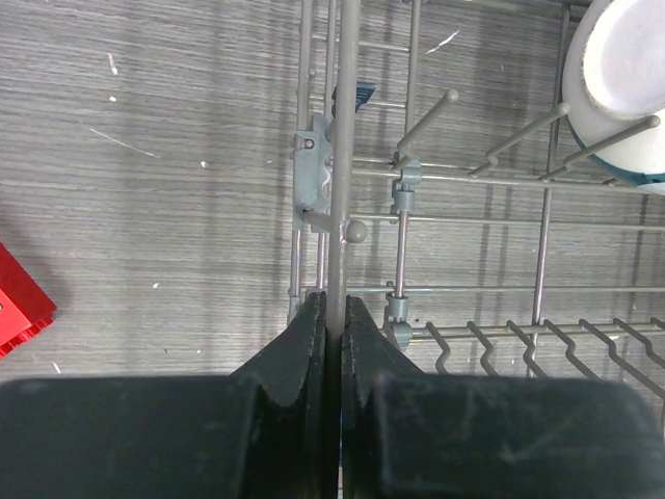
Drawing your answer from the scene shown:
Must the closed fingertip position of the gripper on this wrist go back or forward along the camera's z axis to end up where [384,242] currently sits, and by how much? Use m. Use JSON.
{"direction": "forward", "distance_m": 0.128}

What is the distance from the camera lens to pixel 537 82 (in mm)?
284

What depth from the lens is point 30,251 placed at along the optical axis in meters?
0.24

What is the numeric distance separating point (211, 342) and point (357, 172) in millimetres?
130

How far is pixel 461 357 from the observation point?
29.8 centimetres

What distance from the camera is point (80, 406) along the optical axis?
33 mm

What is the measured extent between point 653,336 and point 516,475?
381mm

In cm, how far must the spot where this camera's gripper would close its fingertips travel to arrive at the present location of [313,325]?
3.7

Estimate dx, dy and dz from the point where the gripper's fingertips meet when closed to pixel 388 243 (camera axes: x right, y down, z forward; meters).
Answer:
(0.035, -0.022, 0.128)

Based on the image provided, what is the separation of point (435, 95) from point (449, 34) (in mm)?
36

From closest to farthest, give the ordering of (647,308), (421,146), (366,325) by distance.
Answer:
(366,325)
(421,146)
(647,308)

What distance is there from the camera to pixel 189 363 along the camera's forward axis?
262 mm

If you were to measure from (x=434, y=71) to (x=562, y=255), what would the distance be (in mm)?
151

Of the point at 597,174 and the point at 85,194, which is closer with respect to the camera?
the point at 85,194

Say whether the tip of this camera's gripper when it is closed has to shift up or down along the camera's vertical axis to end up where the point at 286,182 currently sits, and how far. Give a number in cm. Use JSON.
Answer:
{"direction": "up", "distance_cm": 5.7}

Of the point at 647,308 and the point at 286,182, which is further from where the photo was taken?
the point at 647,308

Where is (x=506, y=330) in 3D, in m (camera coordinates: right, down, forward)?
(0.118, 0.055, 0.302)

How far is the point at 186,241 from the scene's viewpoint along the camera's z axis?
253 mm

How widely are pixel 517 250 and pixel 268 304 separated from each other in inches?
6.59

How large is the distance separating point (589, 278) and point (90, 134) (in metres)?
0.33

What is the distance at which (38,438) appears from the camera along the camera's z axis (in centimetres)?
3.1

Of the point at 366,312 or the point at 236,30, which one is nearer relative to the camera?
the point at 366,312

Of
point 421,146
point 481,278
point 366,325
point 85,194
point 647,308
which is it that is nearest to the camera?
point 366,325

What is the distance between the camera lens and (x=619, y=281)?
1.043 ft

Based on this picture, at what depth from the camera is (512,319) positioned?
0.30m

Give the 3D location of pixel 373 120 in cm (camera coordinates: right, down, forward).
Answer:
(2.4, -7.6, 26.5)

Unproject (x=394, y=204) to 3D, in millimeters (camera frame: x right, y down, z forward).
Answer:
(35, -25, 253)
